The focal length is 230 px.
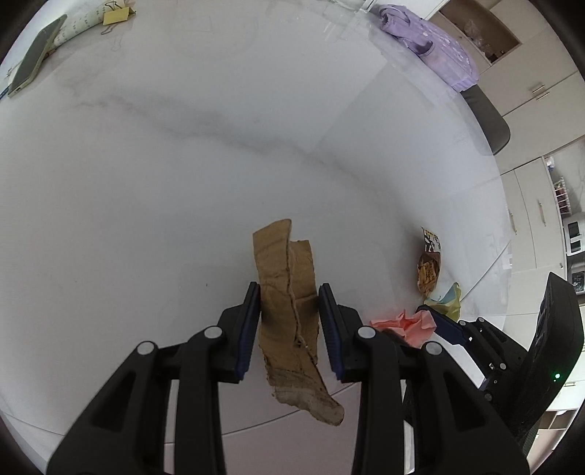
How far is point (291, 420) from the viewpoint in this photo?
129mm

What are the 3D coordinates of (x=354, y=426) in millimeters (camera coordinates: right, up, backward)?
(59, -168, -142)

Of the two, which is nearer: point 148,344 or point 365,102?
point 148,344

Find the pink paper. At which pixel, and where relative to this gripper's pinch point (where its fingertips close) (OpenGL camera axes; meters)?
[406,323], offset (0.100, -0.037, -0.031)

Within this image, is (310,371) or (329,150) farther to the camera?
(329,150)

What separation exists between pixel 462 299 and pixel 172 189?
33.3 cm

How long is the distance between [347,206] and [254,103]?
12.2 cm

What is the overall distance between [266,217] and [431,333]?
175 mm

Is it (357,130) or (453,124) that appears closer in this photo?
(357,130)

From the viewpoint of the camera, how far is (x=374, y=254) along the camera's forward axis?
179 mm

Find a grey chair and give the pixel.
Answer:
(489, 116)

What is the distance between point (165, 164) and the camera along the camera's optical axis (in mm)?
138

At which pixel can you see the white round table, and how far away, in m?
(219,164), 0.151 m

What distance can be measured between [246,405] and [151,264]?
0.379ft

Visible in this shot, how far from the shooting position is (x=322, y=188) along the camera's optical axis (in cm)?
17.5

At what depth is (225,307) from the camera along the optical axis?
0.441 feet

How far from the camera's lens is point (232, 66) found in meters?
0.17

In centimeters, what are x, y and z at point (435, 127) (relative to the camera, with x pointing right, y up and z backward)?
(24.3, 18.4, -27.9)

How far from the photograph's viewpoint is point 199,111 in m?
0.15

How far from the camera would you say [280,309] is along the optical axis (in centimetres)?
9.9
